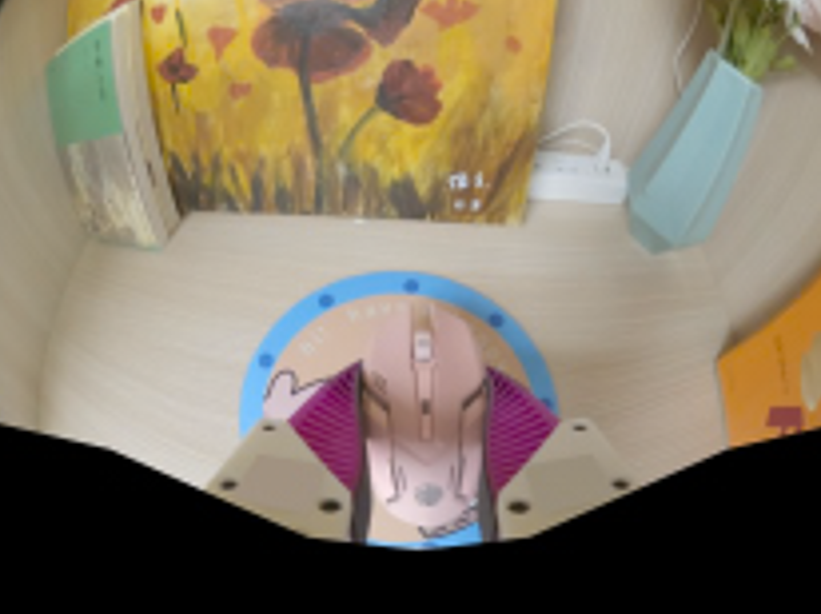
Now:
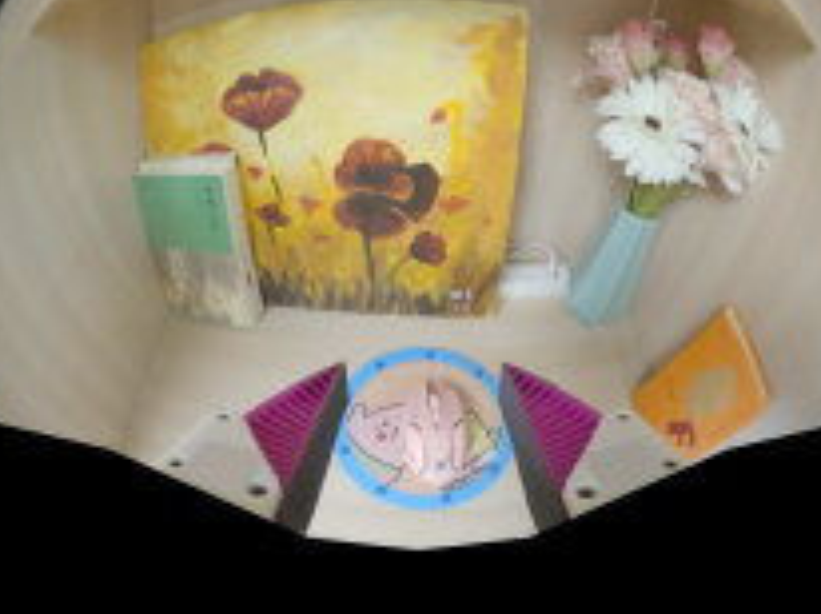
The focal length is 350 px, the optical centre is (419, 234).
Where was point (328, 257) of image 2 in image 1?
[250, 120]
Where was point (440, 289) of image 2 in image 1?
[431, 169]
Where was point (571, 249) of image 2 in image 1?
[626, 139]
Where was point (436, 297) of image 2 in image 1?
[424, 184]
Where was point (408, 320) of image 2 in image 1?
[380, 228]
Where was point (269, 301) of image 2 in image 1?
[183, 205]
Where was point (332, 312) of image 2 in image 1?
[264, 216]
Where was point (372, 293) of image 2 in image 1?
[319, 178]
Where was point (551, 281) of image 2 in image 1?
[603, 179]
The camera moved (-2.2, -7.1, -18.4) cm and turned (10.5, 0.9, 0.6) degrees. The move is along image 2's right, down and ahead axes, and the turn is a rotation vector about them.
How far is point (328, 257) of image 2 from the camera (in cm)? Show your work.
Same point in image 1: (250, 120)
Lens distortion: too large to triangulate
Estimated depth ~ 43.6 cm
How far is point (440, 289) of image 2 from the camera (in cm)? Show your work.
Same point in image 1: (431, 169)
Lens distortion: small
Corrected for the turn = (431, 169) rotated by (-10.5, -0.9, -0.6) degrees = (425, 234)
Shift in y = 234 - 289 = -55 px
Pixels from centre = 234 - 234 = 0 px
Depth = (focal length * move down - pixels from centre * move ahead) / shift = (350 * (-7.1) - 0 * (-18.4)) / (-55) = (-2485 - 0) / (-55) = -2485 / (-55) = 45.2 cm
